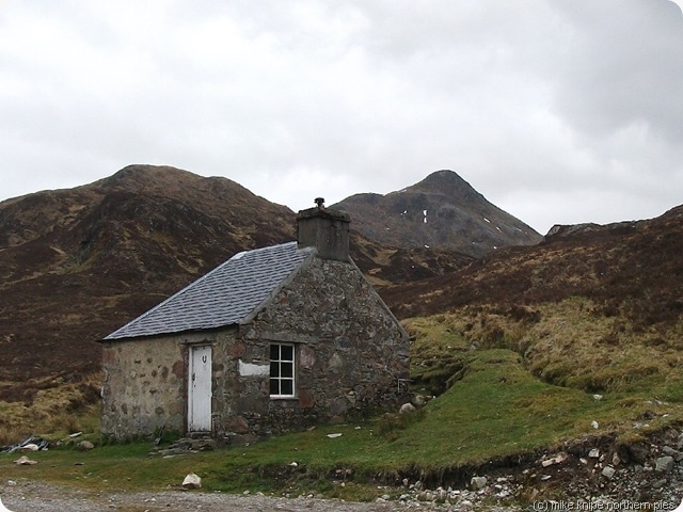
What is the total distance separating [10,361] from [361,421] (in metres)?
26.2

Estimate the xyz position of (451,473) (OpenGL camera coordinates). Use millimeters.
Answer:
(1851, -3640, -12805)

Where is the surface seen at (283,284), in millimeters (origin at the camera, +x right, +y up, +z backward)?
(-1534, -746, -20156)

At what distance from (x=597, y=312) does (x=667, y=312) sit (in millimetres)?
2631

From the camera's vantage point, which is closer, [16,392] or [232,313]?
[232,313]

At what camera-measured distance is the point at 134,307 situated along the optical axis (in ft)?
188

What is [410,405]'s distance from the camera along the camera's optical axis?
2014cm

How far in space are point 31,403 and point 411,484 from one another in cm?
2129

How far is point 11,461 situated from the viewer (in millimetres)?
19359

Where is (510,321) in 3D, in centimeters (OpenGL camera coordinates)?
(601, -233, -2712)

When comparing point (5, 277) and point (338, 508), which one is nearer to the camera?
point (338, 508)

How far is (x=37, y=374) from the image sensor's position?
1393 inches

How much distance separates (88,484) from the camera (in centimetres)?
1476

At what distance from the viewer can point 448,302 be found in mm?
35438

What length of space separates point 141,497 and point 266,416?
633cm

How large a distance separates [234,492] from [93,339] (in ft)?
112

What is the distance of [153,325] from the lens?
21.6 m

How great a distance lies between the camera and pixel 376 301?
22594 millimetres

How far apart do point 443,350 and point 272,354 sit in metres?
8.46

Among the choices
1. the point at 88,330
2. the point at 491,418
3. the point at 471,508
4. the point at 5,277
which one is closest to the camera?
the point at 471,508

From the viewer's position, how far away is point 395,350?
22828mm

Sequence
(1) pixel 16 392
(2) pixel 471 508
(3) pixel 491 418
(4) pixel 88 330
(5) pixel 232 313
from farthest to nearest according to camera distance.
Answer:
(4) pixel 88 330, (1) pixel 16 392, (5) pixel 232 313, (3) pixel 491 418, (2) pixel 471 508
